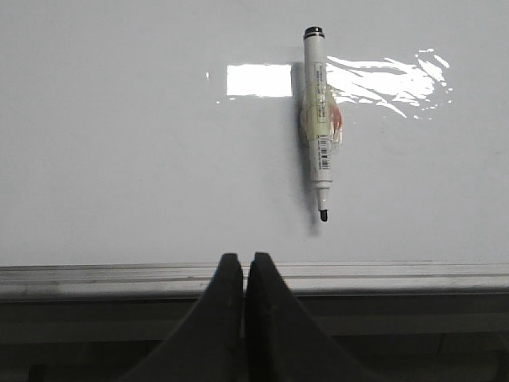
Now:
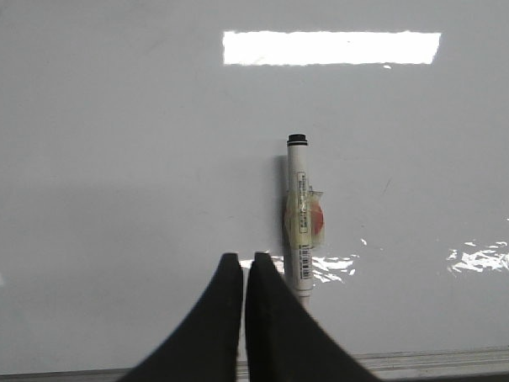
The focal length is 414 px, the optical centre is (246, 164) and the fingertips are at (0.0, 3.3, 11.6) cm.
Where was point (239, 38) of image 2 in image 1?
out of view
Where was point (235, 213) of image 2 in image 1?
[249, 113]
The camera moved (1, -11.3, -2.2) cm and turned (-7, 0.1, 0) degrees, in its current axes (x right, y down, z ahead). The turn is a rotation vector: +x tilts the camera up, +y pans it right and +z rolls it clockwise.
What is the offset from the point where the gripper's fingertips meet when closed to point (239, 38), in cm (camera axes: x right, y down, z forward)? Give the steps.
In image 1: out of view, so can't triangulate
Estimated depth ≈ 34.1 cm
Right of the camera = (x - centre x) * depth / focal length = (239 - 246) * 34.1 / 414 = -0.6 cm
Down from the camera = (y - centre y) * depth / focal length = (38 - 164) * 34.1 / 414 = -10.4 cm
From the fingertips = (right, down, depth) - fingertips = (-0.6, -10.4, 34.1) - (0.0, 3.3, 11.6) = (-0.6, -13.7, 22.5) cm
Between the fingers? no
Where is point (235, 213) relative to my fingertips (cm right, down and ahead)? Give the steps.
In image 1: (249, 113)
Lens distortion: small
Corrected for the turn = (249, 113) rotated by (7, -0.1, 0) degrees = (248, 61)
Shift in y = 61 - 213 = -152 px
Pixels from centre = 61 - 164 = -103 px
Depth = (focal length * move down - pixels from centre * move ahead) / shift = (414 * (-11.3) - (-103) * (-2.2)) / (-152) = (-4678.2 - 226.6) / (-152) = -4904.8 / (-152) = 32.3 cm
Right of the camera = (x - centre x) * depth / focal length = (235 - 246) * 32.3 / 414 = -0.9 cm
Down from the camera = (y - centre y) * depth / focal length = (213 - 164) * 32.3 / 414 = 3.8 cm
From the fingertips = (right, down, depth) - fingertips = (-0.9, 3.8, 32.3) - (0.0, 3.3, 11.6) = (-0.9, 0.5, 20.7) cm
Between the fingers? no
